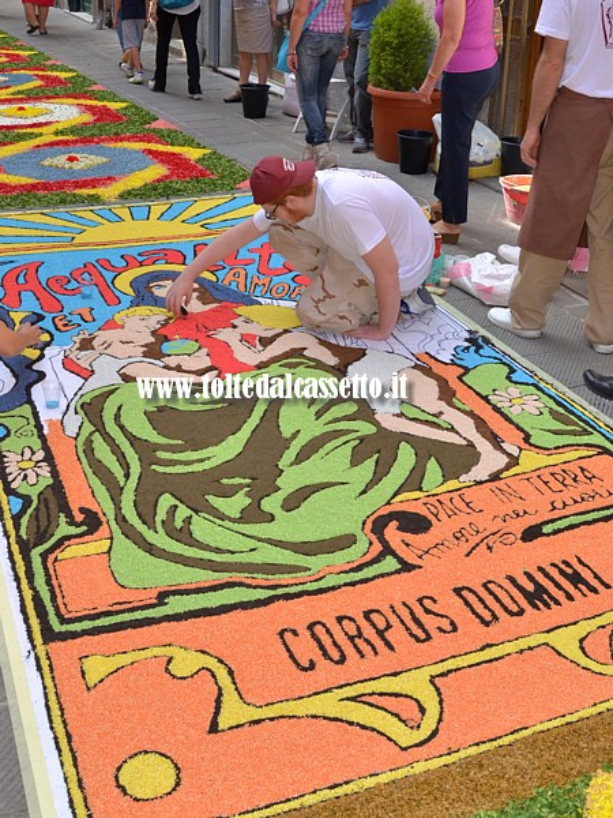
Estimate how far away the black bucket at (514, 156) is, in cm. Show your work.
Edge pixels: (515, 136), (515, 174)
Real size ≈ 24.0 cm
Apparent size = 174 - 136 = 38 px
Focal length ≈ 1000 px
Distance from the camera = focal length * real size / apparent size = 1000 * 24.0 / 38 = 631.6 cm
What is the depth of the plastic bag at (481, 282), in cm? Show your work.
Edge pixels: (451, 259), (510, 291)
Real size ≈ 30.9 cm
Apparent size = sqrt((510 - 451)^2 + (291 - 259)^2) = 67 px
Distance from the camera = focal length * real size / apparent size = 1000 * 30.9 / 67 = 461.2 cm
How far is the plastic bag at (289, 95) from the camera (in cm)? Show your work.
Edge pixels: (290, 73), (290, 117)
Real size ≈ 35.4 cm
Apparent size = 117 - 73 = 44 px
Distance from the camera = focal length * real size / apparent size = 1000 * 35.4 / 44 = 804.5 cm
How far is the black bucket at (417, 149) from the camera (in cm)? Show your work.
Edge pixels: (415, 129), (415, 175)
Real size ≈ 29.8 cm
Apparent size = 175 - 129 = 46 px
Distance from the camera = focal length * real size / apparent size = 1000 * 29.8 / 46 = 647.8 cm
